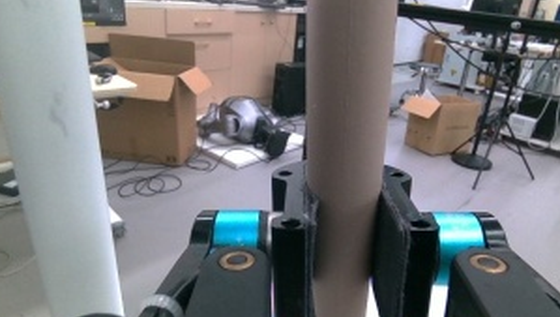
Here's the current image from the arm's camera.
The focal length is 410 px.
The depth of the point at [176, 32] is 276.9 centimeters.
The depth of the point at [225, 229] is 8.7 centimeters.
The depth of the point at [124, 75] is 208.7 centimeters.
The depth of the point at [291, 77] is 330.3 centimeters.
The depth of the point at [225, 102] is 273.9 centimeters.
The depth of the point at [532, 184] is 253.5 centimeters.
